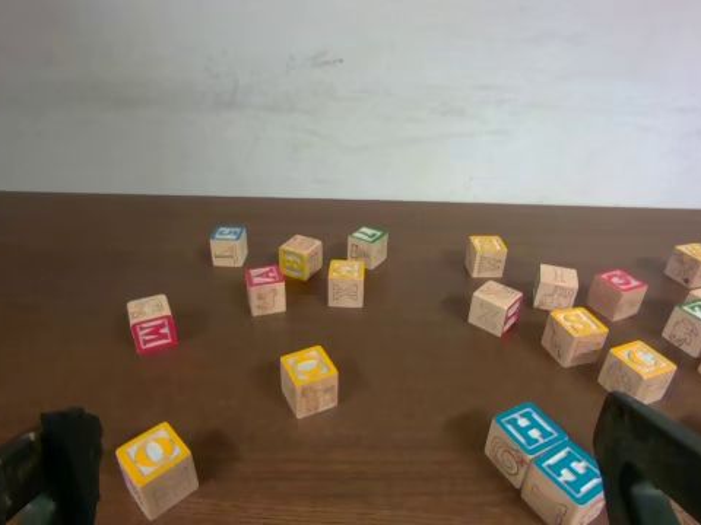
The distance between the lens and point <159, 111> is 584 millimetres.
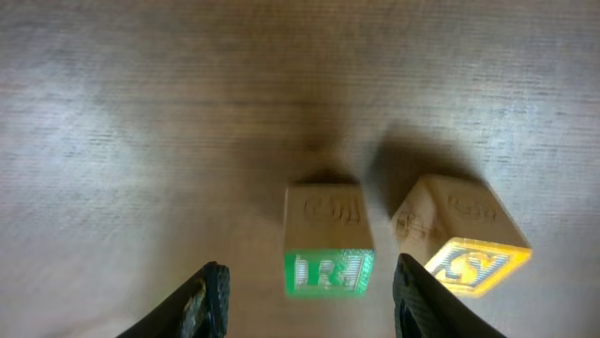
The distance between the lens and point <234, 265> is 157 millimetres.
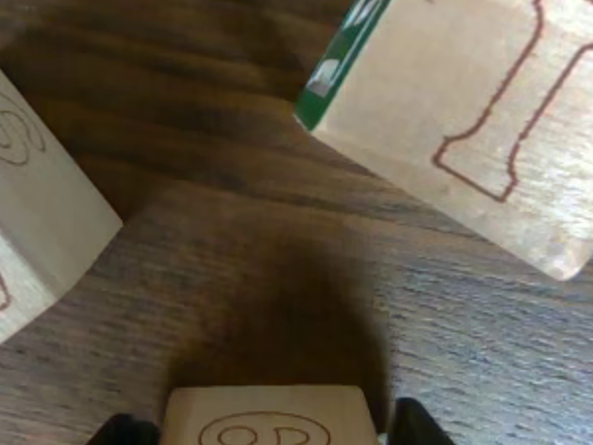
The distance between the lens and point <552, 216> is 66 millimetres.
